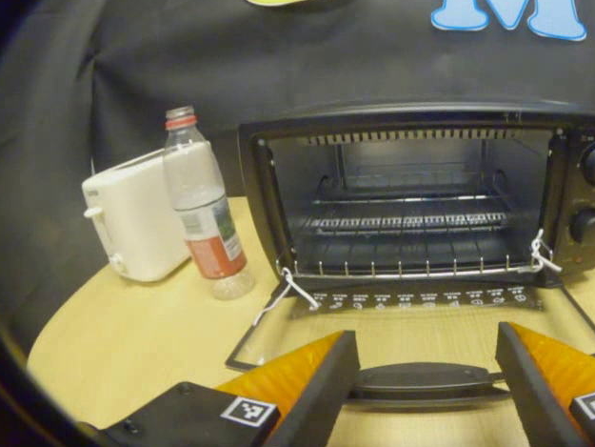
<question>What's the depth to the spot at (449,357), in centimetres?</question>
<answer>about 20.3 centimetres</answer>
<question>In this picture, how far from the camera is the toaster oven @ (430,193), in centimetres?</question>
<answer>about 42.7 centimetres</answer>
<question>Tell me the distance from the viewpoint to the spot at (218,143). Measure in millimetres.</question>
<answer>about 649 millimetres</answer>
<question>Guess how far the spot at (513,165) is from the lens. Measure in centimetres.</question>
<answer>about 27.6 centimetres</answer>
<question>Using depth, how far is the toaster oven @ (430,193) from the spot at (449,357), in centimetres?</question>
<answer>about 30.1 centimetres</answer>
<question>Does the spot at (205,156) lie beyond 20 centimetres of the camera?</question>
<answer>yes</answer>
